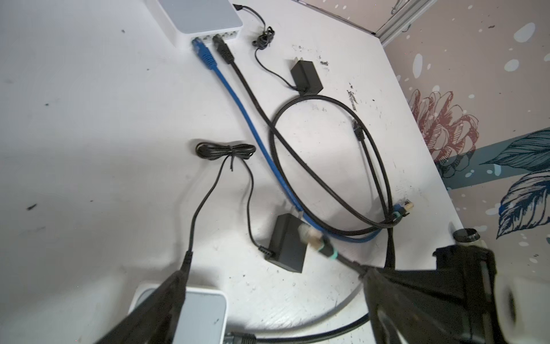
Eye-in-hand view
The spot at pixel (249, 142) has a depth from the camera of 0.244 m.
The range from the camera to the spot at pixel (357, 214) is 0.286 m.
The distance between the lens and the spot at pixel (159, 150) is 0.187 m.
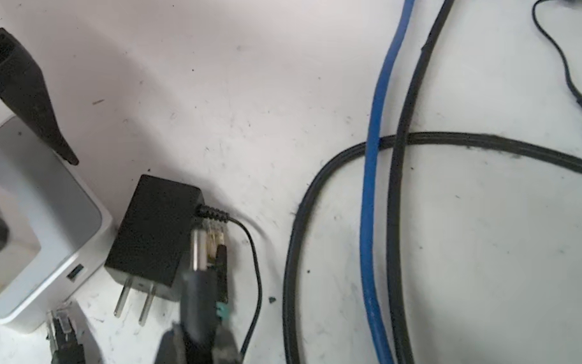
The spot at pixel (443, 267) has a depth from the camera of 0.236 m.
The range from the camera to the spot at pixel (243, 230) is 0.237 m.
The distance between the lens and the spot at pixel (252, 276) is 0.227 m.
